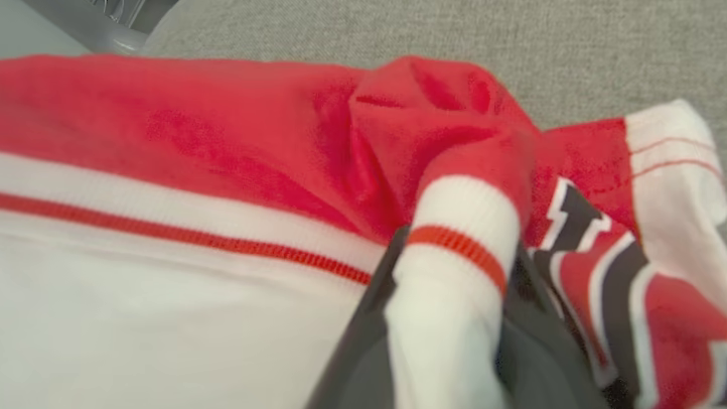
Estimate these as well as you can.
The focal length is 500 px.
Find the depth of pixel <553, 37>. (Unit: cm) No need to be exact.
Close to 13 centimeters.
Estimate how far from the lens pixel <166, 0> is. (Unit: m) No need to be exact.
It's 0.68 meters away.
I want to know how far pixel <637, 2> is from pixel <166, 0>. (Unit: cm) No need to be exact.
68 centimeters
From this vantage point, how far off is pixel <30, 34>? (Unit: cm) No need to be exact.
54 centimeters from the camera.
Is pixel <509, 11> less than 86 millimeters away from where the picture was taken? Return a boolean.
false
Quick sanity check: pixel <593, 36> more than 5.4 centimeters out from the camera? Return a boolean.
true
